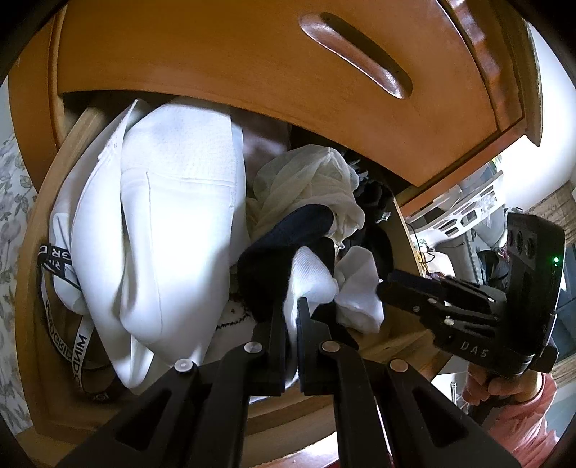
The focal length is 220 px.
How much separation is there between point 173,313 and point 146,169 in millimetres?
75

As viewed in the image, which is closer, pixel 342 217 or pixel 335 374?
pixel 335 374

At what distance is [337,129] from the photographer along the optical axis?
15.0 cm

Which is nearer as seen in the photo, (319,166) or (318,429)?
(318,429)

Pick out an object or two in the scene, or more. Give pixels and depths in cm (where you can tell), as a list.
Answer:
- white folded garment [162, 223]: 9.2 cm
- open drawer [32, 252]
- white sock [310, 281]: 12.5 cm

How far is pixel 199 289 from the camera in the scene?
10.6 centimetres

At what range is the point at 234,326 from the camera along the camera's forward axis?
0.455ft

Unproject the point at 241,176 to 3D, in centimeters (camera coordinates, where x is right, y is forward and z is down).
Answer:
(-3.3, 15.3, -5.2)

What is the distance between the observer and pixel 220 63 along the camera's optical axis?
0.09 meters

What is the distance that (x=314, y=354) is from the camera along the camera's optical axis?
7.7 cm

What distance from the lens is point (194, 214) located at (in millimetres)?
111

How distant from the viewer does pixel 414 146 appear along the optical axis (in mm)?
174

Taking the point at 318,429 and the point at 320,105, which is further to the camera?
the point at 320,105

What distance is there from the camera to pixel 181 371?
62 mm

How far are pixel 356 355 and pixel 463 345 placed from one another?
0.289 ft

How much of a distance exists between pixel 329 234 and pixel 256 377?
0.488 feet

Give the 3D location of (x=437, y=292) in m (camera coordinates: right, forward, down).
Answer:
(0.132, 0.159, 0.040)

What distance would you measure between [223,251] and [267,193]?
0.255 ft
